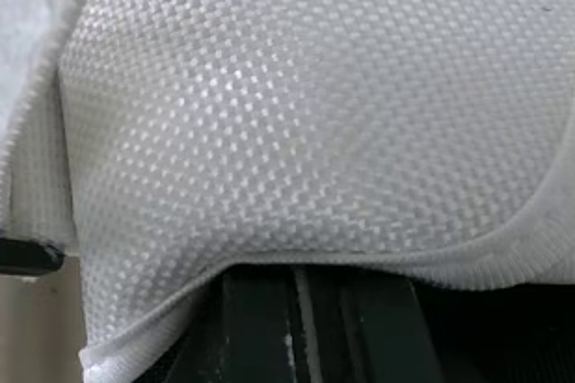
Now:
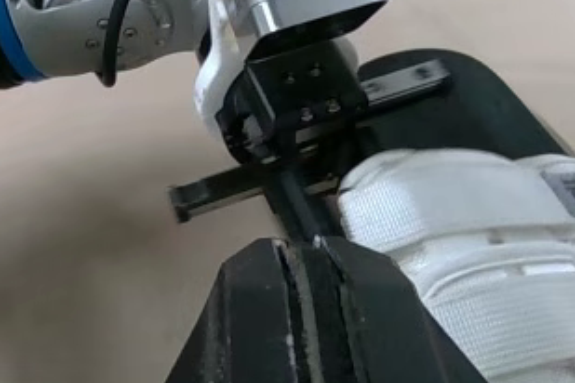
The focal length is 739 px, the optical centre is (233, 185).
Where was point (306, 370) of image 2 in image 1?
on the gripper
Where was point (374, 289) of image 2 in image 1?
on the gripper
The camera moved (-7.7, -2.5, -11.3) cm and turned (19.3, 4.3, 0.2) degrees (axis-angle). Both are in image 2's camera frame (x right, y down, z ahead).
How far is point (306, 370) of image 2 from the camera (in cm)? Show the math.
Match in image 1: it moves with the camera, so can't triangulate
Depth by eye ≈ 6.5 cm
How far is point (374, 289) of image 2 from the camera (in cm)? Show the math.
Match in image 1: it moves with the camera, so can't triangulate
Depth by eye ≈ 7.6 cm
